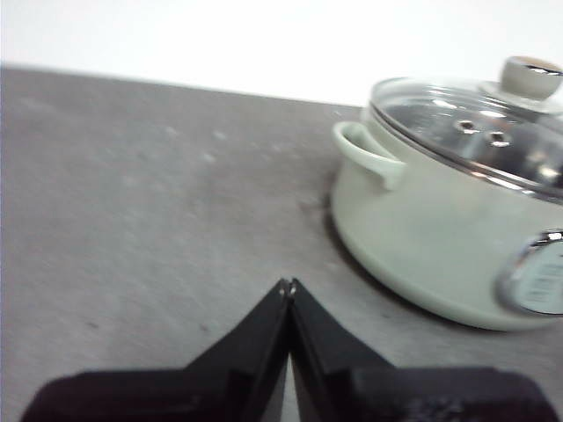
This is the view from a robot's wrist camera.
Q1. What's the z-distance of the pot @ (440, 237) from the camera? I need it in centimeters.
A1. 28.9 cm

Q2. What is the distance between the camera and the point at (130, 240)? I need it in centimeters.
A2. 34.6 cm

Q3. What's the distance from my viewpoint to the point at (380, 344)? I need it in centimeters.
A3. 30.7 cm

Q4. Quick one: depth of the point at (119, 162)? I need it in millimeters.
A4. 445 mm

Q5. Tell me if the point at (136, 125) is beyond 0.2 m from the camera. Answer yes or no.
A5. yes

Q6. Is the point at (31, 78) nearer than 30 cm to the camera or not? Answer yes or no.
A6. no

